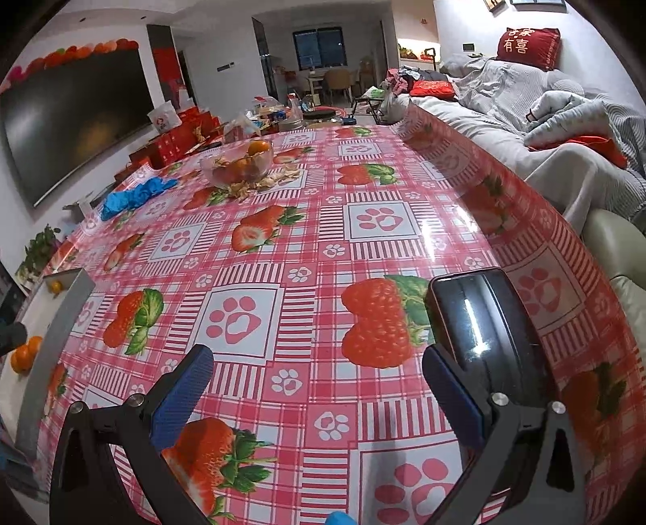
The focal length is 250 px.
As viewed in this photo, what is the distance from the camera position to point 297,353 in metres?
0.162

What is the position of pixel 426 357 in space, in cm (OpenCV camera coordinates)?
(5.2, 3.8, 10.5)

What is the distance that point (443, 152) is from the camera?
1.082 feet

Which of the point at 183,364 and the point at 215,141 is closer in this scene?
the point at 183,364

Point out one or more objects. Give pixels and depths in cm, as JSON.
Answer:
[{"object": "dark screen", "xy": [482, 323], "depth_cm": 14.0}]

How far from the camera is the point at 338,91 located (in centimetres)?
375.3

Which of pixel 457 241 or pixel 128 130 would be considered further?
pixel 128 130

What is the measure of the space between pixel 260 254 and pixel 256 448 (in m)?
0.172

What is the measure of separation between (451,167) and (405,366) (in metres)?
0.304

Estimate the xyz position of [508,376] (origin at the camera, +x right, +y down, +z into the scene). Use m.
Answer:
(0.119, 0.062, 0.110)

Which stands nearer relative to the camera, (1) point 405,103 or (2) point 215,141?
(2) point 215,141

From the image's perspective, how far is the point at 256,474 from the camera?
107 millimetres

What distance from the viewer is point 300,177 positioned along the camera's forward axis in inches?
13.99

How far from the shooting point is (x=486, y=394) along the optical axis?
0.064 meters

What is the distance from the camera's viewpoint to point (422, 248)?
0.214m

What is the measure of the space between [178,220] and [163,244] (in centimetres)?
5.9

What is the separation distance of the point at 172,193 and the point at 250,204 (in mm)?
247

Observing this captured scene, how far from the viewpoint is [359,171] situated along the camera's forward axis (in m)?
0.348
